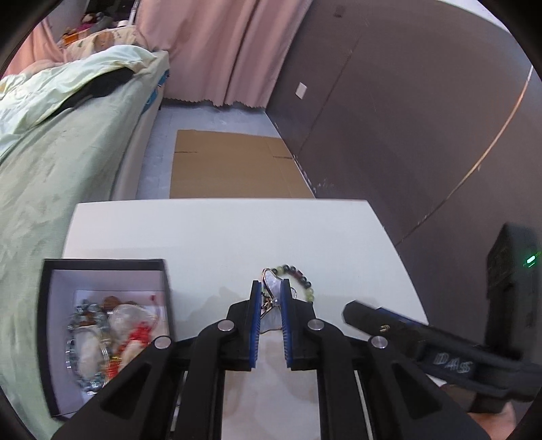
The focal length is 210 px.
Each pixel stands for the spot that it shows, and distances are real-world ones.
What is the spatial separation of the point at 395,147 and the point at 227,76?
116.4 cm

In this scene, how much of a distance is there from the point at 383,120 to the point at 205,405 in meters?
0.863

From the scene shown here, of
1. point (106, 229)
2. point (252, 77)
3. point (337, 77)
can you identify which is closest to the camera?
point (106, 229)

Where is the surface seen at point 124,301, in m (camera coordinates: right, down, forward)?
(-0.124, 0.058, 0.137)

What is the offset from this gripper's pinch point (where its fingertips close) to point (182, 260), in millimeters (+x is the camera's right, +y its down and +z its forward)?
(-85, -8, 56)

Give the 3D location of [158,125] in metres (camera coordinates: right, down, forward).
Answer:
(-0.701, -0.665, 1.034)

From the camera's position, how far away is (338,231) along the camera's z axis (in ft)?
0.916

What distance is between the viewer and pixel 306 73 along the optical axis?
3.220 feet

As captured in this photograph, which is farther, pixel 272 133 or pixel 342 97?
pixel 272 133

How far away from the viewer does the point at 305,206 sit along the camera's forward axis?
28.6 centimetres

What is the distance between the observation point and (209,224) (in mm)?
220

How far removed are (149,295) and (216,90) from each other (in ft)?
4.911

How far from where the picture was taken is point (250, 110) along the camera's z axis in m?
1.470

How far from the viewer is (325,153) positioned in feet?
3.104

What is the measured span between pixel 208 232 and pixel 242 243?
0.038 metres

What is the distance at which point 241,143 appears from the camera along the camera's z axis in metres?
1.141

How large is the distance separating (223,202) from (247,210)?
0.030 metres

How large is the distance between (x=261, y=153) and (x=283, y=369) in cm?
114.1

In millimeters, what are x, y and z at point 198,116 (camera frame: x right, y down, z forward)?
(-497, -794, 1210)

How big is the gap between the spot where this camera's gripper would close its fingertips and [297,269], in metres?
0.097

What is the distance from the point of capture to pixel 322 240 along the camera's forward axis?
0.259 metres

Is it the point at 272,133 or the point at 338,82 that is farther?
the point at 272,133

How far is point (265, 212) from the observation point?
0.256 metres

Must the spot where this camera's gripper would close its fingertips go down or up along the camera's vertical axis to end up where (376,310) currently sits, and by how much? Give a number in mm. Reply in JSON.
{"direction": "down", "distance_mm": 19}

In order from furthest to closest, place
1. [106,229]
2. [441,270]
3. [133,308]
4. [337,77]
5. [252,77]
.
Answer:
[252,77]
[337,77]
[441,270]
[106,229]
[133,308]

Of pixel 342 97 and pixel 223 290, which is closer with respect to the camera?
pixel 223 290

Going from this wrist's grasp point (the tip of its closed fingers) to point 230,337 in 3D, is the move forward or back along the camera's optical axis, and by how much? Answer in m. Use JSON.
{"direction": "back", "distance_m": 0.060}
